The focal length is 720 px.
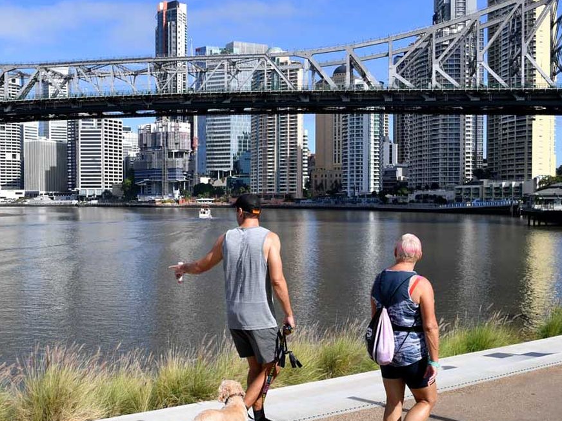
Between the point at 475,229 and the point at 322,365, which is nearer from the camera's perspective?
the point at 322,365

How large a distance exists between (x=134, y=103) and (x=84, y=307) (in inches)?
2142

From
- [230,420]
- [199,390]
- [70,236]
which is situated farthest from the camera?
[70,236]

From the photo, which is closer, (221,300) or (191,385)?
(191,385)

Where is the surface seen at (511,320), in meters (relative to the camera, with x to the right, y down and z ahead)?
(6.21, 2.95, 20.00)

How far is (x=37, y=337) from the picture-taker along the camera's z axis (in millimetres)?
17668

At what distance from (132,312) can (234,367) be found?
488 inches

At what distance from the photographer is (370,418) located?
23.1ft

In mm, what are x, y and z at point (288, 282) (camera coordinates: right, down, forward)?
(255, 2759, 27788)

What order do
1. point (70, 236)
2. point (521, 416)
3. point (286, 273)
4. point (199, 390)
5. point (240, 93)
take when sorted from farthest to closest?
point (240, 93) → point (70, 236) → point (286, 273) → point (199, 390) → point (521, 416)

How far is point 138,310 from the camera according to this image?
21826mm

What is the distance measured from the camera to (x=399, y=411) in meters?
5.88

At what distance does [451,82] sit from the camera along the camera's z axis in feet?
225

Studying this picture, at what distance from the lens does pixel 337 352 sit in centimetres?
1070

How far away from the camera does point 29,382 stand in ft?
27.3

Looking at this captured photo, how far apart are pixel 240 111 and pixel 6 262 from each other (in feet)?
137

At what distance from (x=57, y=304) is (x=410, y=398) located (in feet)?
57.4

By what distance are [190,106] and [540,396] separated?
67282 mm

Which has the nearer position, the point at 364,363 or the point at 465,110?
the point at 364,363

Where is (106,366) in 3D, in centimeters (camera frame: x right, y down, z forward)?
(-293, 262, 1201)

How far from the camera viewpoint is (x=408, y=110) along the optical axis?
73.1 m

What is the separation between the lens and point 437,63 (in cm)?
7438

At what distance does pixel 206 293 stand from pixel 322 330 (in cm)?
772
